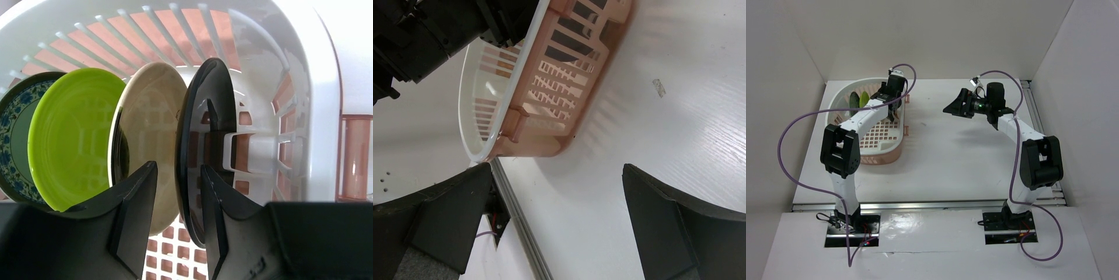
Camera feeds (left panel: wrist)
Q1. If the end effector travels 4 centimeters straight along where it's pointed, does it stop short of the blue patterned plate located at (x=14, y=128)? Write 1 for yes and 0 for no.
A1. 1

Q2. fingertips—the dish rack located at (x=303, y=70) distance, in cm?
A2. 9.0 centimeters

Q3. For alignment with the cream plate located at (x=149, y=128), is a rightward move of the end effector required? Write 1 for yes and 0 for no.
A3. 0

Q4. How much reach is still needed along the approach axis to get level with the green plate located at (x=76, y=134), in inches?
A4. 2.2 inches

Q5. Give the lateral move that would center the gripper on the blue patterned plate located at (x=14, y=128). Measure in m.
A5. Left by 0.158 meters

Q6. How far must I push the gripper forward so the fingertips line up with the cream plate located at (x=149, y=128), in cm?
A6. 4.9 centimeters

